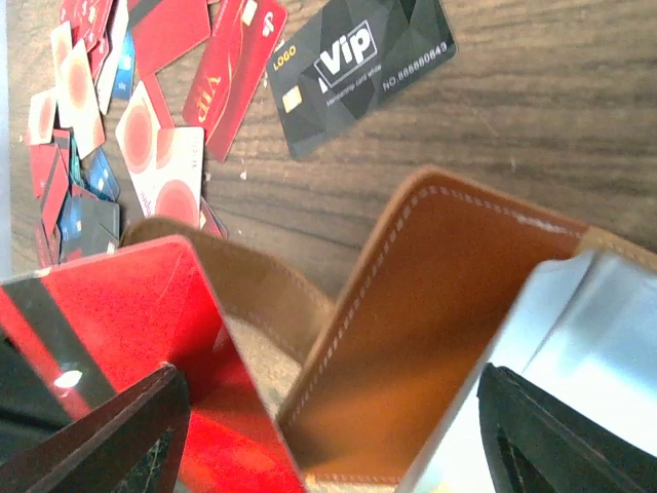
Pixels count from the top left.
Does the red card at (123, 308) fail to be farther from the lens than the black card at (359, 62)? yes
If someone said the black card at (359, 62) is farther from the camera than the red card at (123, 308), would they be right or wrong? right
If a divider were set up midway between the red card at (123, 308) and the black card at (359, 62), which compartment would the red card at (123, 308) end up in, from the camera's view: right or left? left
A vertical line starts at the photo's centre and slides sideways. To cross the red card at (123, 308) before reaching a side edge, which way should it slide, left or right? left
